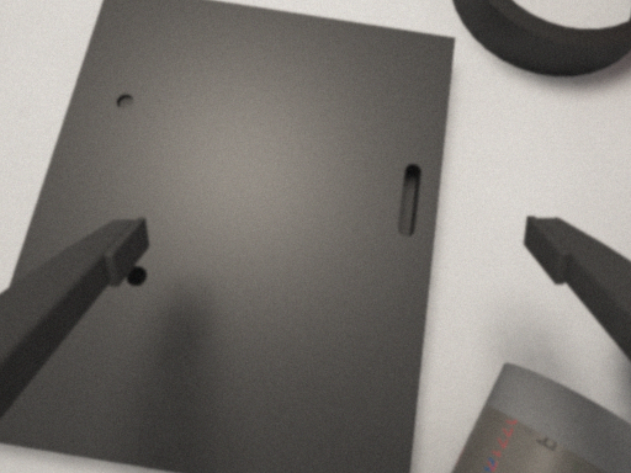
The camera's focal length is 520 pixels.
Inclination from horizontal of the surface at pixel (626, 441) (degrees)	25
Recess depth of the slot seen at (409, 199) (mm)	12
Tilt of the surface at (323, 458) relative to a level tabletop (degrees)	0
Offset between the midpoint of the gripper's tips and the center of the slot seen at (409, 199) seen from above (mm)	35
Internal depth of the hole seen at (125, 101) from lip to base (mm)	3
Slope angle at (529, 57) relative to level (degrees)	90
